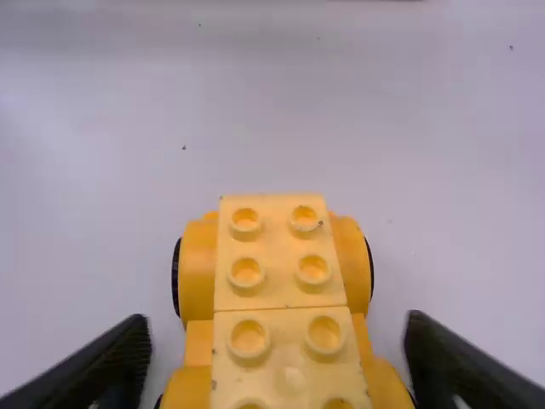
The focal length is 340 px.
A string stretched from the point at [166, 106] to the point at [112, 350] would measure 0.162 m.
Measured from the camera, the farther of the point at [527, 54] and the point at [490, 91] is the point at [527, 54].
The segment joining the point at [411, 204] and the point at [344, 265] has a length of 0.079 m.
